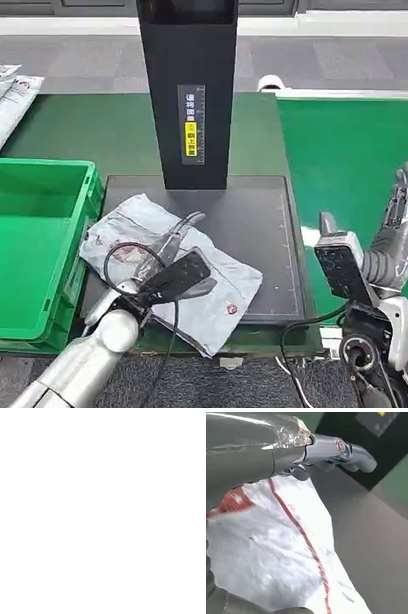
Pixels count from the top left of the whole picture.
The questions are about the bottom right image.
In this image, the depth of the spot at pixel (255, 595) is roughly 16.2cm.
The camera is separated from the parcel at (276, 551) by 18.9cm.
The spot at pixel (223, 517) and the spot at pixel (398, 460) differ in depth, and the closer of them is the spot at pixel (223, 517).
Of the spot at pixel (380, 473) and the spot at pixel (340, 538), the one farther from the camera is the spot at pixel (380, 473).
The spot at pixel (381, 551) sits 26.8cm from the camera.
